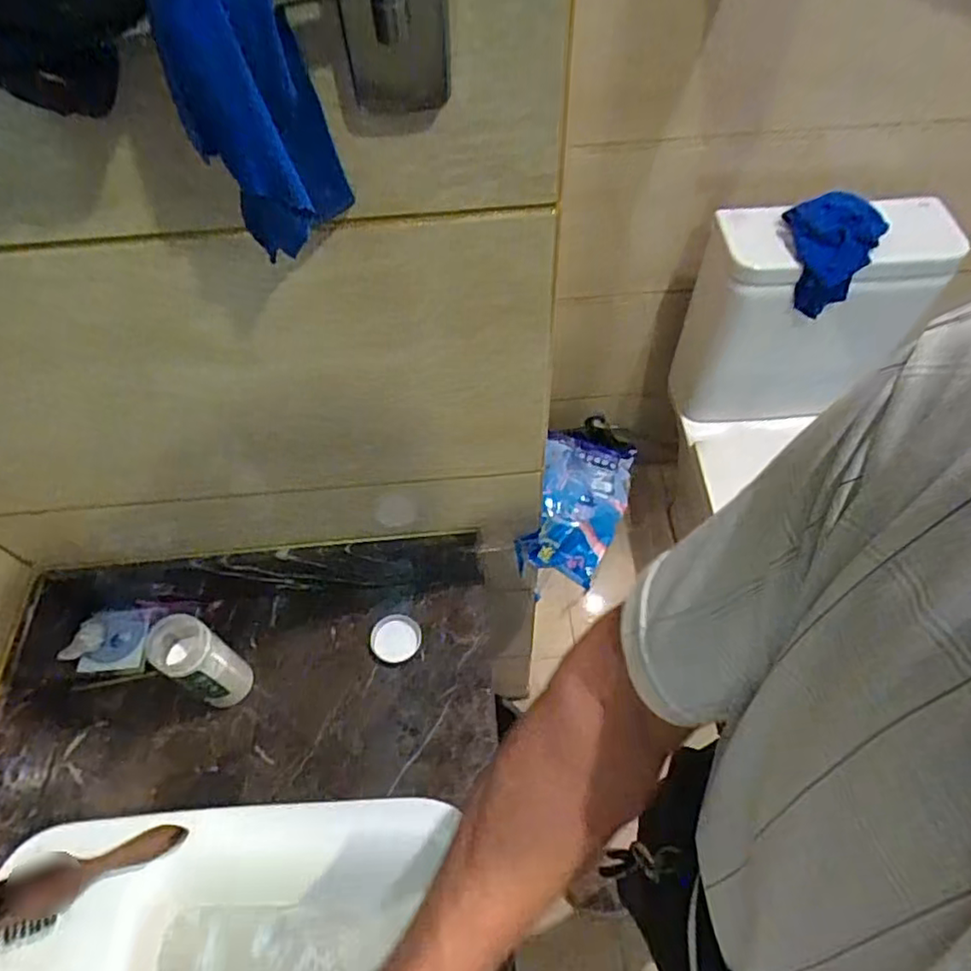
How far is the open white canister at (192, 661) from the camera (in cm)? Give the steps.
Endpoints: (151, 628), (250, 692)
Real span ≈ 13.1 cm
Apparent span = sqrt((250 - 151)^2 + (692 - 628)^2) = 118 px
Focal length ≈ 640 px
Distance from the camera = focal length * real span / apparent span = 640 * 13.1 / 118 = 71.1 cm
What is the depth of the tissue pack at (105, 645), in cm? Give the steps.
Endpoints: (57, 653), (144, 647)
Real span ≈ 10.6 cm
Apparent span = sqrt((144 - 57)^2 + (653 - 647)^2) = 87 px
Distance from the camera = focal length * real span / apparent span = 640 * 10.6 / 87 = 78.0 cm
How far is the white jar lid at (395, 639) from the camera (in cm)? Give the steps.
Endpoints: (369, 639), (422, 639)
Real span ≈ 6.5 cm
Apparent span = 422 - 369 = 53 px
Distance from the camera = focal length * real span / apparent span = 640 * 6.5 / 53 = 78.5 cm
